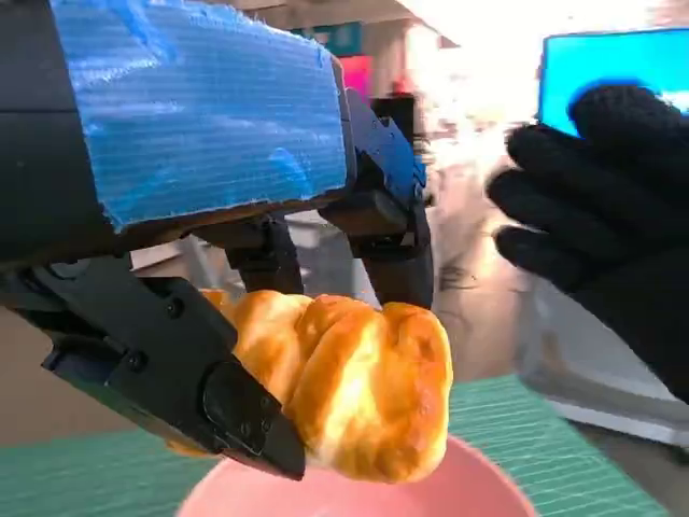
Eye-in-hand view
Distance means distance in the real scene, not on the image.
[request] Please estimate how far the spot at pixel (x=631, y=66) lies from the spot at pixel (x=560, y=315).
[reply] 65.6 cm.
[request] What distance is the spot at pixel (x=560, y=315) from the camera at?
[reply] 90.7 cm.
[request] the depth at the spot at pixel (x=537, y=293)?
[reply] 90.2 cm.
